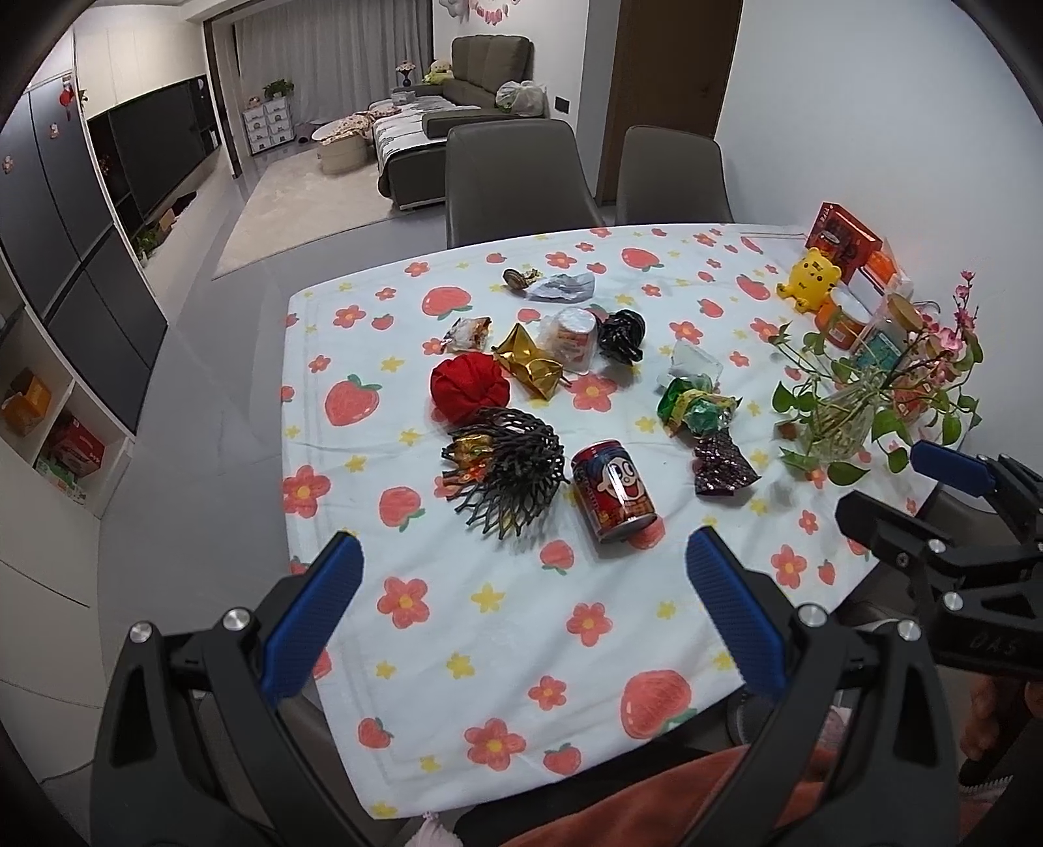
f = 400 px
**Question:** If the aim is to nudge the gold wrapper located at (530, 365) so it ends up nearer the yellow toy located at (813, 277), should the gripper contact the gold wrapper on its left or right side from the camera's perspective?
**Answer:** Left

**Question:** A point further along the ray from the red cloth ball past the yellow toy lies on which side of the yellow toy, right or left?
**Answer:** Right

